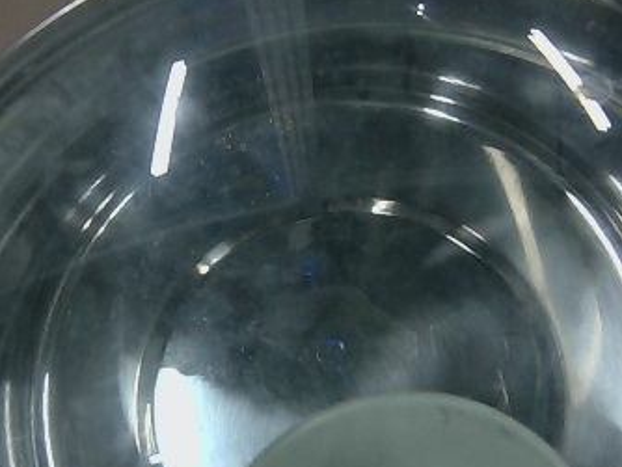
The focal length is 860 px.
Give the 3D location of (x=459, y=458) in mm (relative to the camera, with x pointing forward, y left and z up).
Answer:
(149, -26, -40)

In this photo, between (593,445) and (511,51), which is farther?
(593,445)

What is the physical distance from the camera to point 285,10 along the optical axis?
0.636ft

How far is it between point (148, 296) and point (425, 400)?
0.115m

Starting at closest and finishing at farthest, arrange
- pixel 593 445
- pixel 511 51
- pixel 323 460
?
pixel 323 460 → pixel 511 51 → pixel 593 445

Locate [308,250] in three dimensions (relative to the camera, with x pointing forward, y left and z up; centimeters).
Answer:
(26.6, 0.1, -0.5)

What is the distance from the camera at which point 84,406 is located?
0.790 ft

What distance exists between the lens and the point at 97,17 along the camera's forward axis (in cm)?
18.3

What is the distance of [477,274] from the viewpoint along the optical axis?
0.877ft

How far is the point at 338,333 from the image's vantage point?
0.882 ft

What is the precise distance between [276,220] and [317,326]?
36 mm

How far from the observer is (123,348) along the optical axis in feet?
0.822

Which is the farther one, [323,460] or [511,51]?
[511,51]

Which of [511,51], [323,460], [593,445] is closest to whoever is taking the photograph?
[323,460]

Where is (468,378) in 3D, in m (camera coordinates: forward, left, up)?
(0.267, -0.049, -0.045)

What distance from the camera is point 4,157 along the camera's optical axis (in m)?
0.187

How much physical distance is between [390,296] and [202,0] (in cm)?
11.7

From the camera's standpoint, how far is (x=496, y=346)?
267 mm

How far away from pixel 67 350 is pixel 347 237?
9.0 cm

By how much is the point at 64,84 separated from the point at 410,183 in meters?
0.110

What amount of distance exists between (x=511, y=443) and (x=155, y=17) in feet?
0.376

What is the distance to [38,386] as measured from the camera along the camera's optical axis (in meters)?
0.227
